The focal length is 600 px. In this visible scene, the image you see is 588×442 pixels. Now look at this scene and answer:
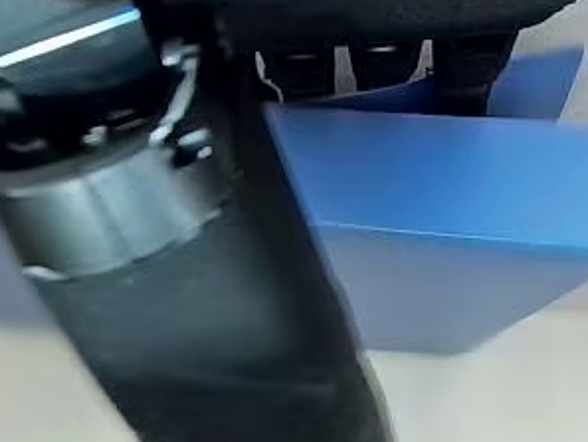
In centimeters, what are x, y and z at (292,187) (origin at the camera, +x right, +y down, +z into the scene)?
(0.0, -0.4, 7.5)

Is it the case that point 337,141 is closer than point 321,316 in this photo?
No

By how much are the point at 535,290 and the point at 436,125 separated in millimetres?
55

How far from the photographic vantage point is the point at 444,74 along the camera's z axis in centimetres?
13.3

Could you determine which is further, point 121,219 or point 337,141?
point 337,141

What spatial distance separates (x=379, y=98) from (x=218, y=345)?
0.093 metres

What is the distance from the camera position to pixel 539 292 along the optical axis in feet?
0.499

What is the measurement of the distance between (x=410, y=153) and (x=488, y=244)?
0.026 meters

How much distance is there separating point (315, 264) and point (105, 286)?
2.7cm

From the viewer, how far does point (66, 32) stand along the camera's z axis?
0.055m

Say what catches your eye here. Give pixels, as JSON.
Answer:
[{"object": "folder", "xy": [482, 215]}]

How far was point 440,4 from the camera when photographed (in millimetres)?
61

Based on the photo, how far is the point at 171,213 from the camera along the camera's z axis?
5.3cm

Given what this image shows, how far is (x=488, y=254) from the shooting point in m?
0.132

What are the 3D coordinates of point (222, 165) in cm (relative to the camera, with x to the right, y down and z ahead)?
(-0.7, -0.5, 5.6)

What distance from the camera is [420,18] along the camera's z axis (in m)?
0.066

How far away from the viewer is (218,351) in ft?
0.201
